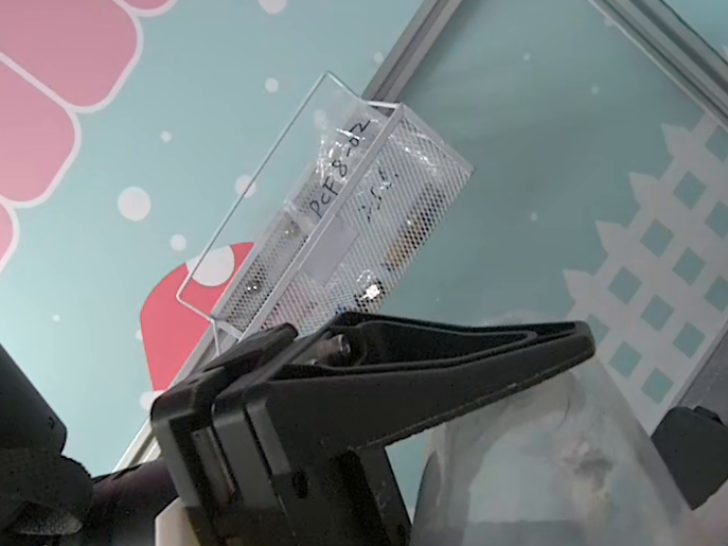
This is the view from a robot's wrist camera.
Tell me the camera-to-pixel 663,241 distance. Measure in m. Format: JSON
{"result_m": 0.773}
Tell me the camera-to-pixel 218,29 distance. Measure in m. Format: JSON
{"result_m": 0.720}
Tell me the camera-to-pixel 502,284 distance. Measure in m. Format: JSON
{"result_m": 0.761}
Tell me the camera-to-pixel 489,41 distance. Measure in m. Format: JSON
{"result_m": 0.746}
